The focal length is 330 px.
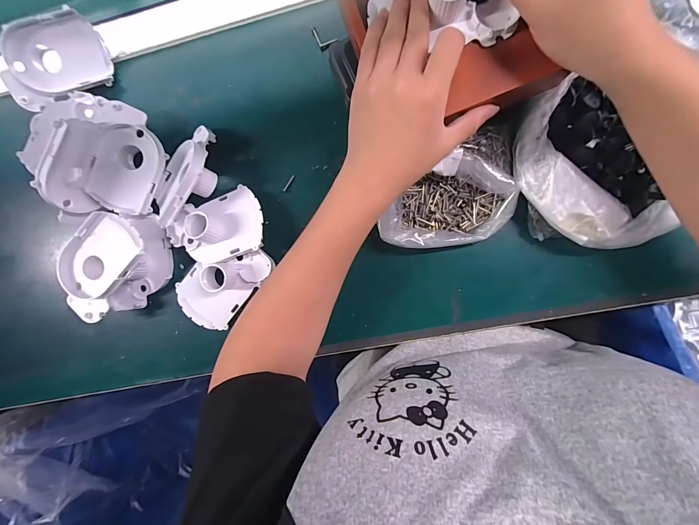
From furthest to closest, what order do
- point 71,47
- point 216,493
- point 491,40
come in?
point 71,47 → point 491,40 → point 216,493

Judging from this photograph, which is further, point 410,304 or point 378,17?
point 410,304

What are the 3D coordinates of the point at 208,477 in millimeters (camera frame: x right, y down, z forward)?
(-92, 140, 213)

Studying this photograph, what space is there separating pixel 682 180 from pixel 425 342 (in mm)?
236

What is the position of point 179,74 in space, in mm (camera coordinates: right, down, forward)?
(-179, -199, 346)

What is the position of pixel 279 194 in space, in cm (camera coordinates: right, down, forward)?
(-7.1, -6.9, 33.5)

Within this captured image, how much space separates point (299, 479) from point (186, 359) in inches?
8.37

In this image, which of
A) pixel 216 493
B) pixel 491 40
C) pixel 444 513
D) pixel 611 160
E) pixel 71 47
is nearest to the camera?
pixel 444 513

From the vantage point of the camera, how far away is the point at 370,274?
0.326m

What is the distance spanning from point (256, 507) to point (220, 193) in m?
0.269

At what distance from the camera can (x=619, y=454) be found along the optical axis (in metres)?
0.185

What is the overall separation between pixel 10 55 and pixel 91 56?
2.60 inches

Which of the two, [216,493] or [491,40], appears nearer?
[216,493]

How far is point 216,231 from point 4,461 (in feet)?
1.864

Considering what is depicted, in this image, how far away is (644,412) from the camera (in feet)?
0.635

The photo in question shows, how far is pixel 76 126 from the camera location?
0.973 ft

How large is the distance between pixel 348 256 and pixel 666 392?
0.746 feet

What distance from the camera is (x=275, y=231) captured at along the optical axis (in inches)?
13.05

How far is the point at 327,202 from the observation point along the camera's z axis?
267mm

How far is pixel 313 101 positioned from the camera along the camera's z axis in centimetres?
33.2

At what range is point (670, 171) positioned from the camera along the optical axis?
231 mm

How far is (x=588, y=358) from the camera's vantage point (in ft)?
0.838

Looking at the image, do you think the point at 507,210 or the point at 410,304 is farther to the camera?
the point at 410,304
